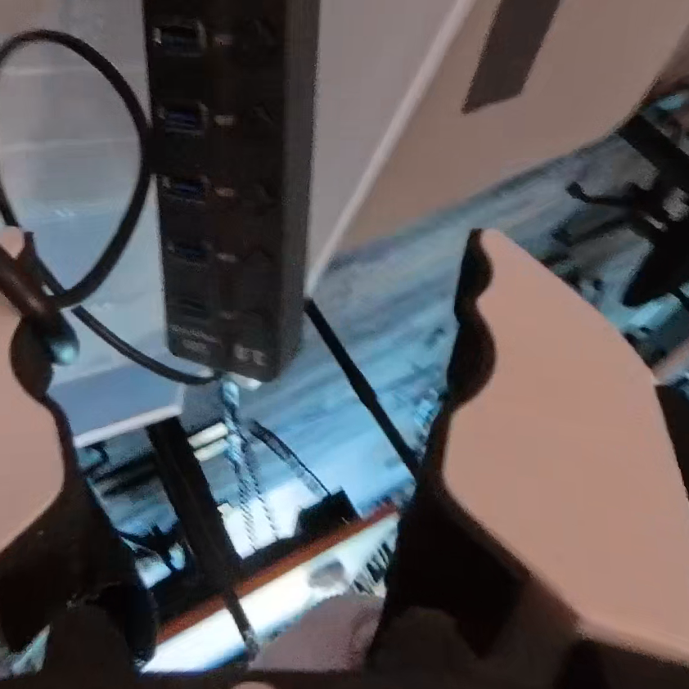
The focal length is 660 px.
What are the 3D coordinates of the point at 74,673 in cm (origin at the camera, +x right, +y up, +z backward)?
(-2.3, -2.7, -5.6)

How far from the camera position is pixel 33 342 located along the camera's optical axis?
0.097 meters

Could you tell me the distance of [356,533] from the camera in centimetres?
146.6

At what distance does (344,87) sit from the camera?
0.191 metres

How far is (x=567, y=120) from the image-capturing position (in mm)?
471

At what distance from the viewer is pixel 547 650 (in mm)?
70

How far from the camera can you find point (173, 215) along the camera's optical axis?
0.626 ft

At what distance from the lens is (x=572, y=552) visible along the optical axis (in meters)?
0.074

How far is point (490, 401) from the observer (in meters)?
0.090

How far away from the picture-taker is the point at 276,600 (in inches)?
62.16
